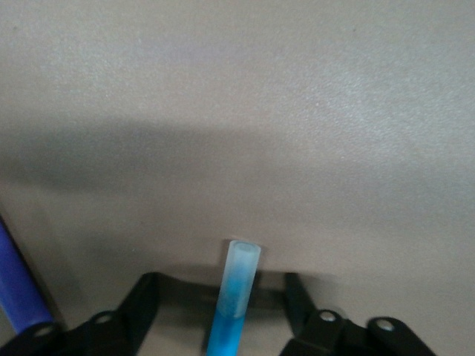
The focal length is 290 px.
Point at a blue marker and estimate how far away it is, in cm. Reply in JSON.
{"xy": [234, 297], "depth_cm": 13.2}
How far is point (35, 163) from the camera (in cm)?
13.7
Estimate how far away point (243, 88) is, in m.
0.128
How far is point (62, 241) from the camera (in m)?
0.143
